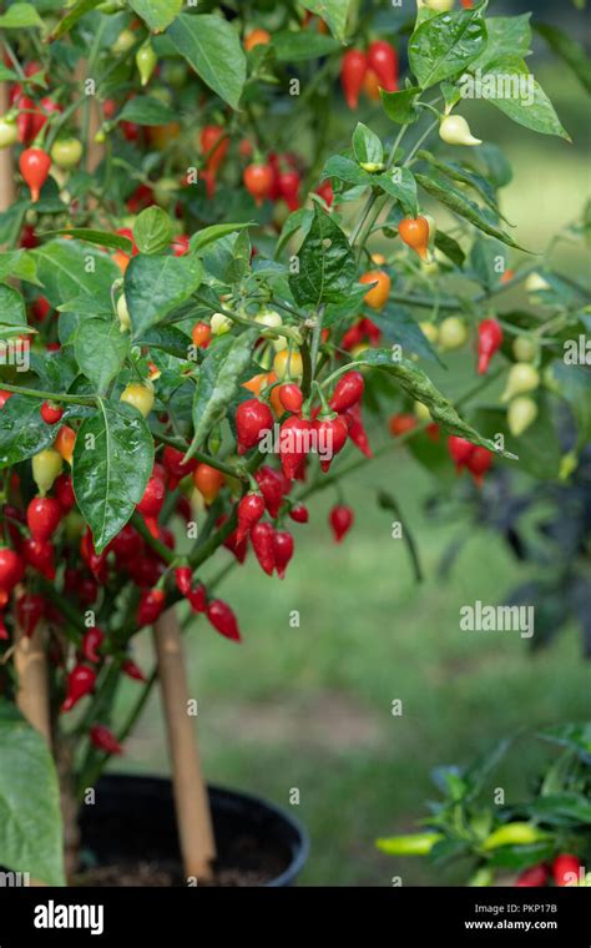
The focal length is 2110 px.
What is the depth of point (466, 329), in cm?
138.0
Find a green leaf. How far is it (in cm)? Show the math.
Position in the image: (427, 396)
Edge pixels: (367, 349), (515, 459)
Apparent span = √((515 − 367)² + (459 − 349)²) = 184 px
True span ≈ 9.0 cm
Distance = focal length × true span ÷ apparent span = 2110 × 9.0 ÷ 184 = 103.2 cm
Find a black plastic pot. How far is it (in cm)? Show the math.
Position in the image: (157, 840)
Edge pixels: (82, 815), (307, 842)
Apparent span = √((307 − 82)² + (842 − 815)²) = 227 px
True span ≈ 17.0 cm
Distance = focal length × true span ÷ apparent span = 2110 × 17.0 ÷ 227 = 158.0 cm
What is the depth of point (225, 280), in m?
1.078
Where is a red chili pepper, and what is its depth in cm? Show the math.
Position in the image: (294, 444)
Edge pixels: (288, 479), (298, 418)
Apparent span = √((298 − 288)² + (479 − 418)²) = 62 px
True span ≈ 3.1 cm
Distance = focal length × true span ÷ apparent span = 2110 × 3.1 ÷ 62 = 105.5 cm
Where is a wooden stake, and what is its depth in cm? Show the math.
Position in the image: (183, 751)
Edge pixels: (163, 614), (201, 878)
Apparent span = √((201 − 163)² + (878 − 614)²) = 267 px
True span ≈ 18.6 cm
Distance = focal length × true span ÷ apparent span = 2110 × 18.6 ÷ 267 = 147.0 cm
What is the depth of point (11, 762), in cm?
120.2
